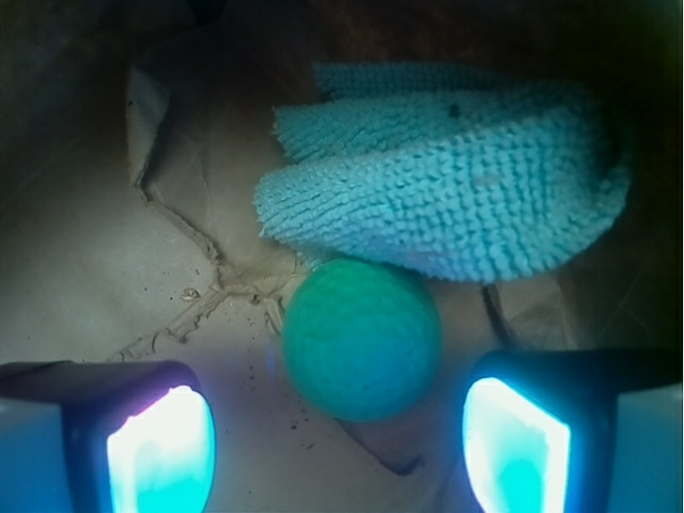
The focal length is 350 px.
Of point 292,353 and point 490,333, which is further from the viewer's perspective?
point 490,333

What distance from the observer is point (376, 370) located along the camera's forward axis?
73 mm

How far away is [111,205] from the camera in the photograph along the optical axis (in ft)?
0.353

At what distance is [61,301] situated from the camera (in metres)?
0.105

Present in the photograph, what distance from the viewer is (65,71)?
0.099m

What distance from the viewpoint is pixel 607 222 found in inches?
2.06

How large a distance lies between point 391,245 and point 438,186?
0.049ft

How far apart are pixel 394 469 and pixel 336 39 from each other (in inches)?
5.05

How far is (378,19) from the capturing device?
0.088 m

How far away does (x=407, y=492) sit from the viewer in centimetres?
10.4

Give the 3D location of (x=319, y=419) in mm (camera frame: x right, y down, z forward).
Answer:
(-2, 48, 106)

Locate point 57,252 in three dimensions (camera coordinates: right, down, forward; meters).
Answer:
(-0.084, -0.003, 0.106)

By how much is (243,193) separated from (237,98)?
0.029 meters

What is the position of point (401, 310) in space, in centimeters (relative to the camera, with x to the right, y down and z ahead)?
(1.6, 1.0, 7.5)

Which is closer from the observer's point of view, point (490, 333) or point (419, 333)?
point (419, 333)

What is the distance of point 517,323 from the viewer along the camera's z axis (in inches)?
4.33

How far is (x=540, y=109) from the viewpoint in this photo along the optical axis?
2.24 inches

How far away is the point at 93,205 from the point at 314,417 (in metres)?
0.095

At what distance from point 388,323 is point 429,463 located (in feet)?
0.203

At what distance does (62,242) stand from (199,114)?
0.059 meters

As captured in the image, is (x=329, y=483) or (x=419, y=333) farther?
(x=329, y=483)
